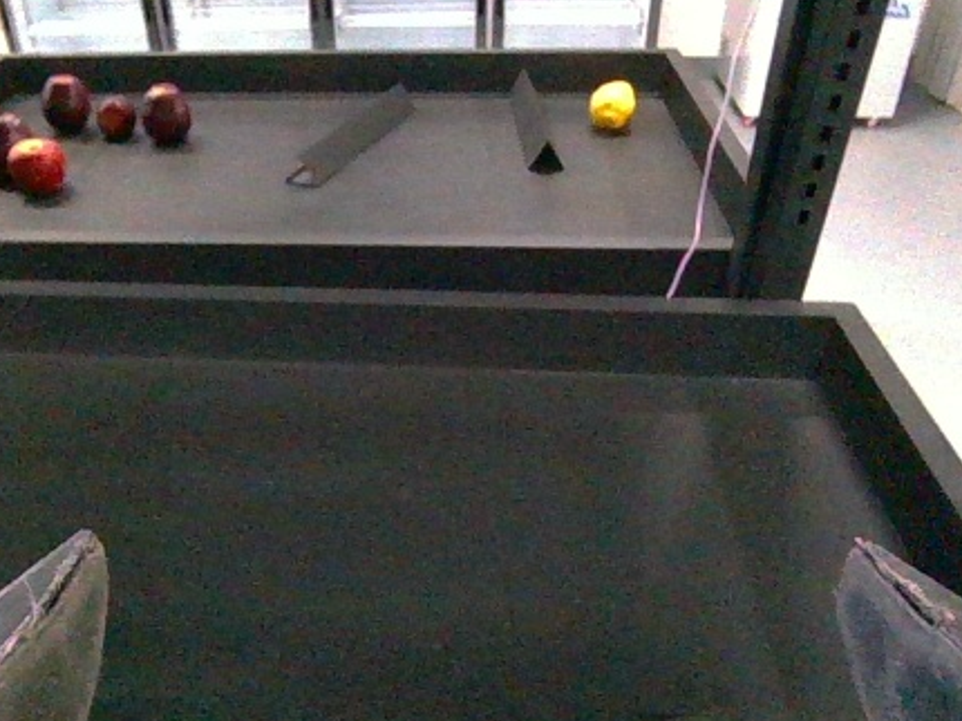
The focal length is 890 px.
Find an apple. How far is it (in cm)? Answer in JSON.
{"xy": [63, 97], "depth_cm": 140.0}
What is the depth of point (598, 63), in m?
1.514
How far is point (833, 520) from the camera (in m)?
0.684
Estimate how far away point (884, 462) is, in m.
0.699
